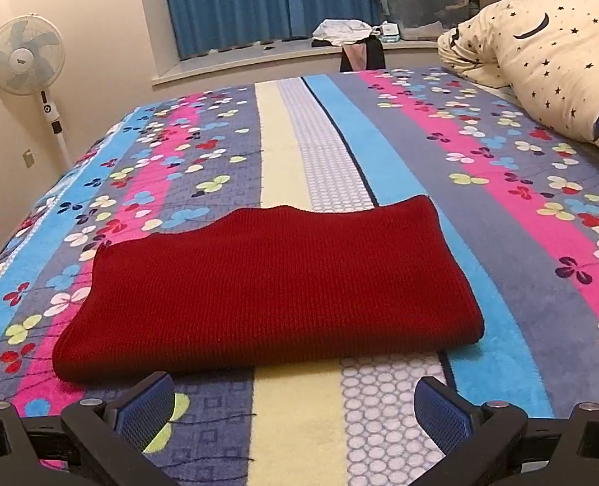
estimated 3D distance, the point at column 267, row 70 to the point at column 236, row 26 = 0.69 meters
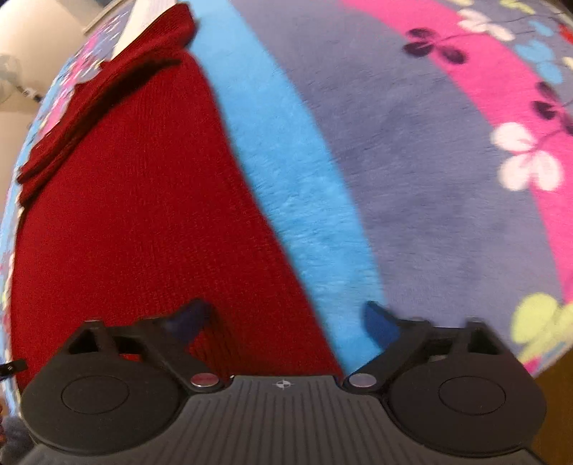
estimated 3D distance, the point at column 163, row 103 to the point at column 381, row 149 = 0.22 meters
